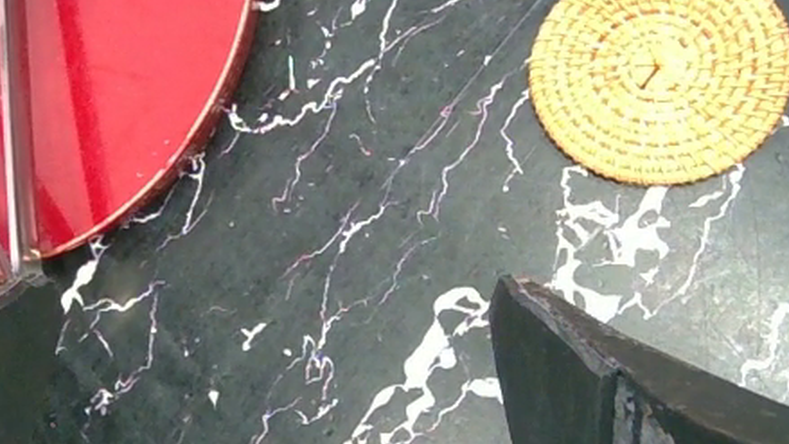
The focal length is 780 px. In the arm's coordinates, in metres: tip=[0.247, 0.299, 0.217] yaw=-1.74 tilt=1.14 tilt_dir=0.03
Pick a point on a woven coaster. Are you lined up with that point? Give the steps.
Woven coaster: at (660, 53)
Where the gripper would land if it went straight down: (469, 340)
Error right in the image ~ 0.085 m
Error up in the image ~ 0.113 m
Image right, in the arm's axes = (cos(yaw), sin(yaw)) = (cos(-1.74), sin(-1.74)) = (-0.168, -0.986)
Image up, in the arm's axes = (-sin(yaw), cos(yaw)) = (0.986, -0.168)
Move = error right * image right + error up * image up = 0.085 * (-0.168, -0.986) + 0.113 * (0.986, -0.168) = (0.097, -0.103) m
New position = tip + move = (0.247, 0.299) + (0.097, -0.103) = (0.344, 0.196) m
Length of the move = sqrt(0.097**2 + (-0.103)**2) = 0.141 m
Lined up (within 0.02 m)? 0.141 >= 0.02, so no
